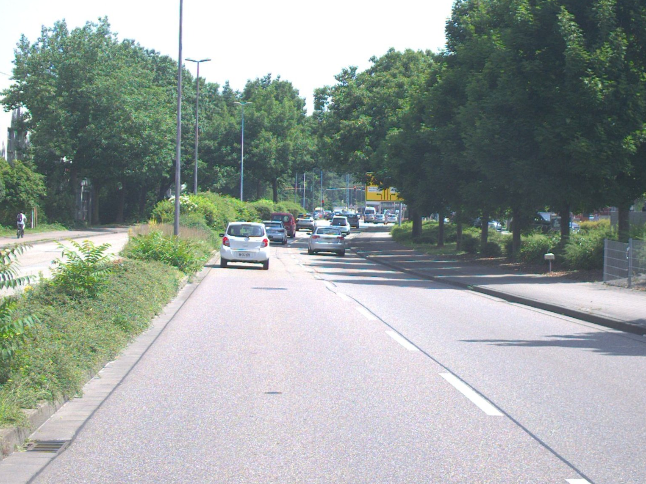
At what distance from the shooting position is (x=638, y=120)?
37181mm

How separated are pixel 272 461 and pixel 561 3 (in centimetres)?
3039

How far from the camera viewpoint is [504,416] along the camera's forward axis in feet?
38.0

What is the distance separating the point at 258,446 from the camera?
9.98 meters

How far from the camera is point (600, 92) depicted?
36.6m

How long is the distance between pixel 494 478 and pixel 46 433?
127 inches

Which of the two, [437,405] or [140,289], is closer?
[437,405]

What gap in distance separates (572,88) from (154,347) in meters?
23.1

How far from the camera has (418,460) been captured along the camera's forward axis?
9.48 meters

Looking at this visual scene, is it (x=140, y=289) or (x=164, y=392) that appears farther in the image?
(x=140, y=289)

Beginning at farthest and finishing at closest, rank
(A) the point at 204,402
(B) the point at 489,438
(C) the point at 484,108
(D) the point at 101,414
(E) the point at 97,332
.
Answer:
(C) the point at 484,108
(E) the point at 97,332
(A) the point at 204,402
(D) the point at 101,414
(B) the point at 489,438

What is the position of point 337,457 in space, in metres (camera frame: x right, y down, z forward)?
(0.10, 1.41, 9.55)

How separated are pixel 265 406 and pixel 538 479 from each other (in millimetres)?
3716

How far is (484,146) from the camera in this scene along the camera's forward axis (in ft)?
131

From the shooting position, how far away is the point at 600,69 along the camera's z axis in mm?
36751

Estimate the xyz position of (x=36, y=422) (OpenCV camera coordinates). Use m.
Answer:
(-1.96, 1.23, 9.92)

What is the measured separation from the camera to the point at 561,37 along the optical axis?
3827cm

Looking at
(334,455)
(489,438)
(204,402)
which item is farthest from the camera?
(204,402)

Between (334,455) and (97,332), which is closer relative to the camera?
(334,455)

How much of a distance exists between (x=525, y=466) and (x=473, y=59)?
38.8 meters

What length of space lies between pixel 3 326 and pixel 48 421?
33.0 inches

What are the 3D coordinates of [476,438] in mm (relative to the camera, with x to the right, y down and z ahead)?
(1107, 1405, 10454)

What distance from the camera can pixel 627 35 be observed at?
122 ft
